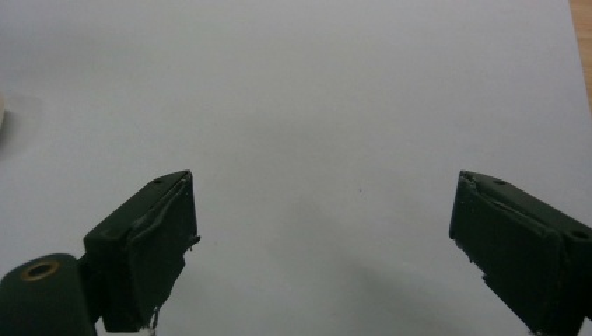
The actual distance between point column 261, row 241 and point column 69, row 249 is close to three inches.
Seen from the camera, of point column 377, row 93 and point column 261, row 241 the further one is point column 377, row 93.
Point column 560, row 32 has a depth from the camera of nine inches.
Looking at point column 69, row 249 and point column 91, row 105, the one further back is point column 91, row 105.
Point column 325, row 280 lies at roughly five inches from the camera.
Measured from the camera, point column 290, row 311 is five inches away.
